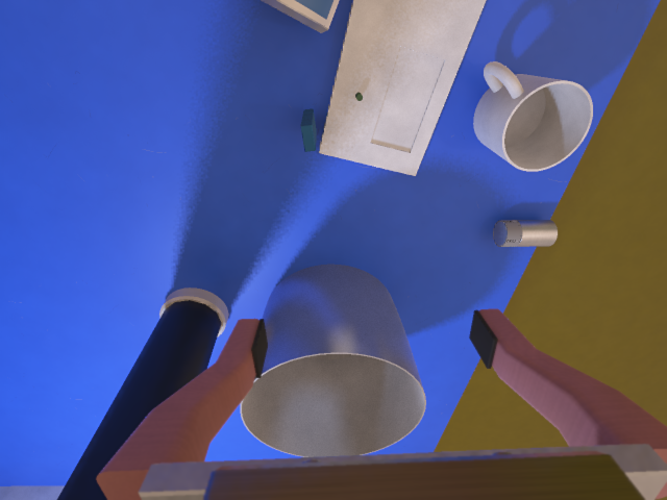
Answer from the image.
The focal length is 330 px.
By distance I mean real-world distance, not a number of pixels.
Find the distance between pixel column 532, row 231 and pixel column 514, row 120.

around 13.1 cm

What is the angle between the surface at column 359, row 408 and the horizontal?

around 88 deg

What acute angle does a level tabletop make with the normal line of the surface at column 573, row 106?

around 1 deg

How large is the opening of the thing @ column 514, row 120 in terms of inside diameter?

around 7.2 cm

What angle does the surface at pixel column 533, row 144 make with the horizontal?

around 89 deg

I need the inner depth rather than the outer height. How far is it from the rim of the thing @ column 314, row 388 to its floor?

around 14.7 cm

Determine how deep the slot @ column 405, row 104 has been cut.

around 0.4 cm

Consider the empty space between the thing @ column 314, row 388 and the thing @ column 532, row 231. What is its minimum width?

around 14.9 cm

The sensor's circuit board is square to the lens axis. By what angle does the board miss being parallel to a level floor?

around 33 deg

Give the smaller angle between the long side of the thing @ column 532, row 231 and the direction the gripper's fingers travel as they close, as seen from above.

around 2 deg

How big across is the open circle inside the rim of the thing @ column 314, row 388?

around 20.1 cm

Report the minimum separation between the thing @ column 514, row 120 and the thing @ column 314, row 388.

around 20.2 cm

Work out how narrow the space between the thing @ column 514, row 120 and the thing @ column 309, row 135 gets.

around 15.8 cm

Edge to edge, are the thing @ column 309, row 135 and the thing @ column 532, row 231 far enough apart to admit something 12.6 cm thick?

yep

